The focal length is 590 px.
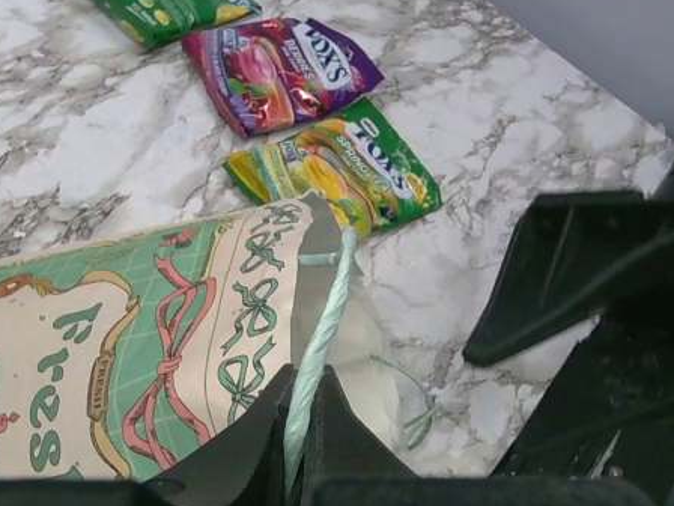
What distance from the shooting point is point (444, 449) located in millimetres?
450

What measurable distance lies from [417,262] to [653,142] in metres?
0.39

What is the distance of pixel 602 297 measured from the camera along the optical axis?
22.6 cm

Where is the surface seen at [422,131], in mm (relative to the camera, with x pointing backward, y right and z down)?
(-636, 90, -127)

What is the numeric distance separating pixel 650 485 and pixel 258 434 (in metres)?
0.49

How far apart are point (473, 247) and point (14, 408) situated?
438 millimetres

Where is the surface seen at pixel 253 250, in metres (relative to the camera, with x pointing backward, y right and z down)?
(-0.211, -0.030, -0.001)

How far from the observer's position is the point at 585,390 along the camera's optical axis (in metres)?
0.28

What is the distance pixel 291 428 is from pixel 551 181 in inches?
23.71

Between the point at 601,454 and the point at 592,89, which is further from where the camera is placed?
the point at 592,89

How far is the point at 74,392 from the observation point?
205 mm

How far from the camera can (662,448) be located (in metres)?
0.49

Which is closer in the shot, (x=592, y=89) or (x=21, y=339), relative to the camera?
(x=21, y=339)

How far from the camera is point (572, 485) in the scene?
3.2 cm

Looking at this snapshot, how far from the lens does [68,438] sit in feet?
0.64

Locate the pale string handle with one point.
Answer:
(330, 313)

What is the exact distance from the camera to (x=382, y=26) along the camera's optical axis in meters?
0.72

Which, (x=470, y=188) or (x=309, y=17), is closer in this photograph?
(x=470, y=188)
